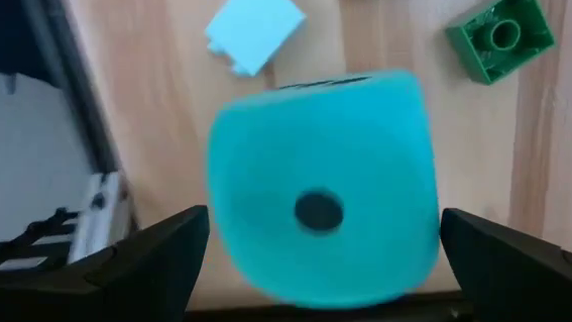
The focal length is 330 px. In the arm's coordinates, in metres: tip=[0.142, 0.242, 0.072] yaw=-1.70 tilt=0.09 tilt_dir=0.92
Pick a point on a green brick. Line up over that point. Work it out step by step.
Green brick: pixel (500, 35)
Going straight down, the gripper lands at: (325, 149)
Error right in the image ≈ 0.081 m
Error up in the image ≈ 0.061 m
Image right, in the arm's axes = (cos(yaw), sin(yaw)) = (cos(-1.70), sin(-1.70)) = (-0.129, -0.992)
Image up, in the arm's axes = (-sin(yaw), cos(yaw)) = (0.992, -0.129)
Move = error right · image right + error up · image up = 0.081 · (-0.129, -0.992) + 0.061 · (0.992, -0.129) = (0.050, -0.088) m
Goal = tip + move = (0.142, 0.242) + (0.050, -0.088) = (0.192, 0.154) m
Length of the move = √(0.050² + (-0.088)²) = 0.101 m
Already lined up (within 0.02 m)? 0.101 ≥ 0.02, so no
